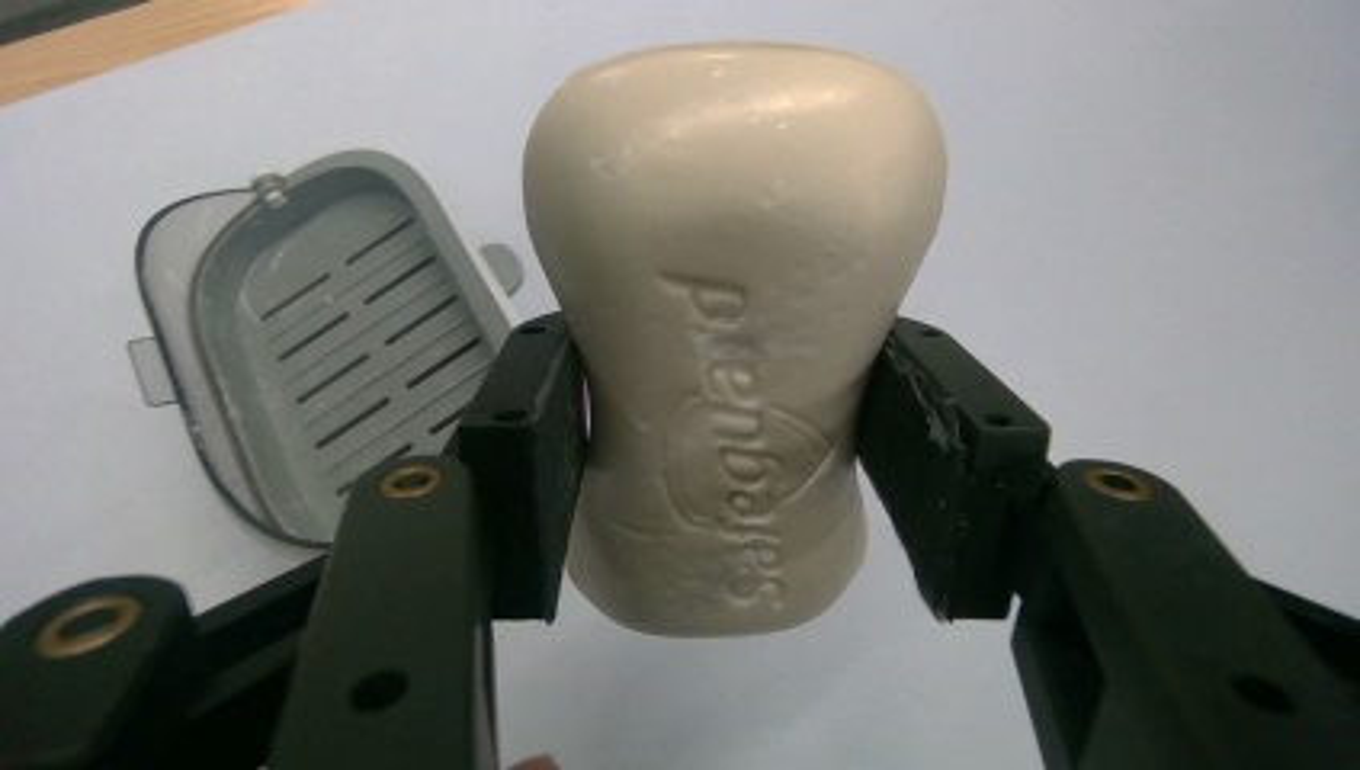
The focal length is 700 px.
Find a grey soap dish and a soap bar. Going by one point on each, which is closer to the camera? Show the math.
Grey soap dish: at (331, 316), depth ≈ 21.1 cm
Soap bar: at (732, 165), depth ≈ 7.8 cm
Comparison: 7.8 < 21.1
Answer: soap bar
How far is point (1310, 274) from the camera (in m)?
0.286
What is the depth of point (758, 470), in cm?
9.6
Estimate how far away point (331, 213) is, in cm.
22.0
